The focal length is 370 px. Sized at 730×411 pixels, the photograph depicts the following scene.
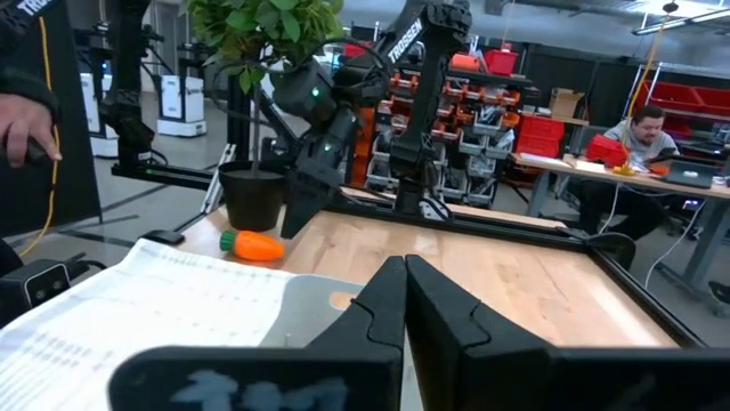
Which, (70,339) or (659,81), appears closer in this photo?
(70,339)

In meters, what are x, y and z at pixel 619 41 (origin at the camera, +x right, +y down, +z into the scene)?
(2.537, -1.648, 3.635)

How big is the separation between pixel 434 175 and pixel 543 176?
1.920m

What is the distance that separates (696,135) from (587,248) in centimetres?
378.1

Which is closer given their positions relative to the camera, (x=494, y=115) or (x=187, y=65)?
(x=494, y=115)

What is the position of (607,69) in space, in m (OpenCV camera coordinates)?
(2.334, -1.329, 3.521)

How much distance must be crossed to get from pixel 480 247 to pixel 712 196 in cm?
192.5

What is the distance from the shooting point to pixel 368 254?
616mm

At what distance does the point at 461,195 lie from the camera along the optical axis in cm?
218.0

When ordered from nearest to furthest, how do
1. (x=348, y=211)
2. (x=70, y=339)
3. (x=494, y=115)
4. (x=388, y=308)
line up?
1. (x=388, y=308)
2. (x=70, y=339)
3. (x=348, y=211)
4. (x=494, y=115)

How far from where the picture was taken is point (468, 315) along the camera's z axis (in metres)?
0.066

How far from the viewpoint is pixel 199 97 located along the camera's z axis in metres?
4.013

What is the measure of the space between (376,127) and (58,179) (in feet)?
6.580

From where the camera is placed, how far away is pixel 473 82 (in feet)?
6.697

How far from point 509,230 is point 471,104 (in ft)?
4.830

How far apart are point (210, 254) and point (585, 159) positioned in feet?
7.763

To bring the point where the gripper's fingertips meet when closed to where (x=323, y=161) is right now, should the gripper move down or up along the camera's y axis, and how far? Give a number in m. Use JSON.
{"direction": "up", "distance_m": 0.080}

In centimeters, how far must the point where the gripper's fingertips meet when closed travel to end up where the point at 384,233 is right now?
60.0

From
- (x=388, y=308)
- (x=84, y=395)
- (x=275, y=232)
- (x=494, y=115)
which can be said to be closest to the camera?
(x=388, y=308)

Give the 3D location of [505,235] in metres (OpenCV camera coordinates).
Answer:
(0.279, 0.060, 0.736)

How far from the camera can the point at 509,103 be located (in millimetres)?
2031

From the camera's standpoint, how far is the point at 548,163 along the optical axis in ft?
6.600

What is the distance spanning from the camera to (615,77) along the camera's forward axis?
352.5cm

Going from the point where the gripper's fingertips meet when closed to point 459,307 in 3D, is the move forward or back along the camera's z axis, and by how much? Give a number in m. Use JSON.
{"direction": "back", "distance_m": 0.039}

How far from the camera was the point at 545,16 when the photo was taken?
3.728 m

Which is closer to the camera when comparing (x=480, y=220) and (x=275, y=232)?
(x=275, y=232)

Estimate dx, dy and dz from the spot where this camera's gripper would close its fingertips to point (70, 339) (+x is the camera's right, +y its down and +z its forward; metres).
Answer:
(-0.282, 0.104, 0.222)
